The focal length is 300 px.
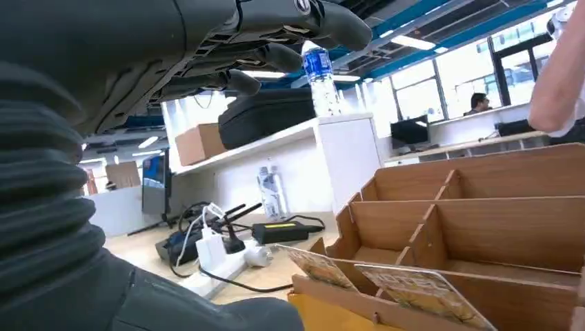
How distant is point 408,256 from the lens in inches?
8.83

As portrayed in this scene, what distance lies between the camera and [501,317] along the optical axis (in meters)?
0.165

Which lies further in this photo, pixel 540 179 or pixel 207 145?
pixel 207 145

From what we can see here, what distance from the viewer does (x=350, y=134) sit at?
26.56 inches

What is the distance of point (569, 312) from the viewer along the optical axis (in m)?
0.142

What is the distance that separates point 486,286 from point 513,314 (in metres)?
0.018

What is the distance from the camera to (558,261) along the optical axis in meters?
0.199

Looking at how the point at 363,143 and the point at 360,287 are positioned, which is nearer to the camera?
the point at 360,287

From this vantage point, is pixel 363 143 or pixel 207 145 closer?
pixel 363 143

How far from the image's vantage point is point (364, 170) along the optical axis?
0.693m

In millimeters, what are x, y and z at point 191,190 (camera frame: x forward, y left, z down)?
(1519, 553, 102)

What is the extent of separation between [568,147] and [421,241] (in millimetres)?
126

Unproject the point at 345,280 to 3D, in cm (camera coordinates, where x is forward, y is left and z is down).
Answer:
(21.1, -3.3, 7.8)

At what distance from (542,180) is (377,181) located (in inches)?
6.31

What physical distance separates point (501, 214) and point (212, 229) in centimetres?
40.7

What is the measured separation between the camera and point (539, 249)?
206mm

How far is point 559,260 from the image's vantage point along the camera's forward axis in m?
0.198
